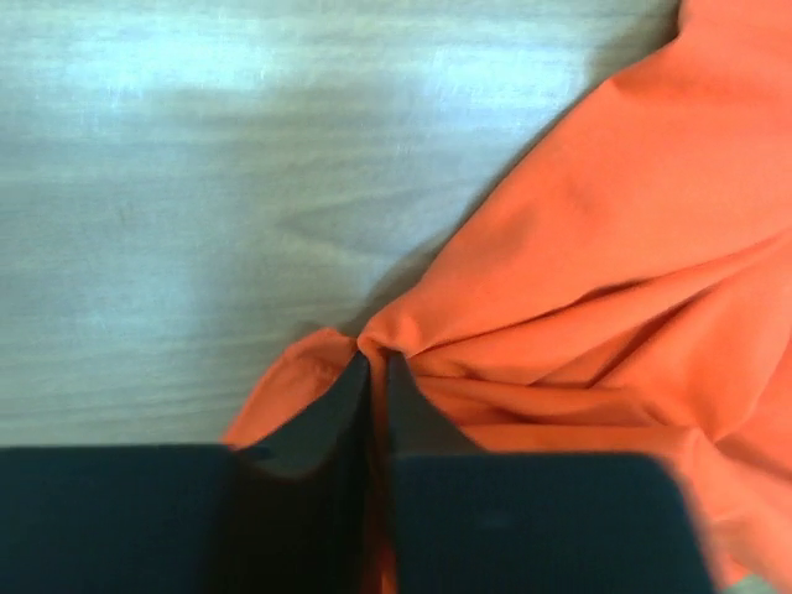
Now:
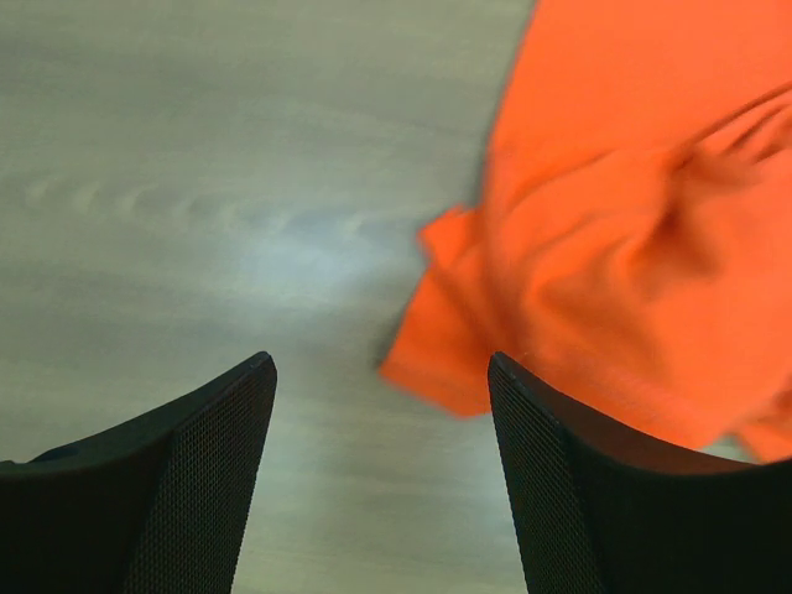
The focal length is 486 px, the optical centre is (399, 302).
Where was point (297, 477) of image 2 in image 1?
out of view
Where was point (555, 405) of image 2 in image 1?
on the gripper
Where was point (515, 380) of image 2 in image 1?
on the gripper
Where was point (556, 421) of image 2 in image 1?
on the gripper
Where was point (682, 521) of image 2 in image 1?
on the gripper
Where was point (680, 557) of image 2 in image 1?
on the gripper
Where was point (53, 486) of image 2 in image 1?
on the gripper
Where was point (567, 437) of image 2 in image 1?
on the gripper
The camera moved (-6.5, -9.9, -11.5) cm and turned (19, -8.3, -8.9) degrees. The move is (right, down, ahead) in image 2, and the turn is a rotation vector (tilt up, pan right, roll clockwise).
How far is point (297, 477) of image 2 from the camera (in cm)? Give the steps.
Same point in image 1: out of view, so can't triangulate
Depth ≈ 25.0 cm
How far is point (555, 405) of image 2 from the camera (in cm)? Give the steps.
Same point in image 1: it moves with the camera, so can't triangulate
Depth ≈ 10.0 cm
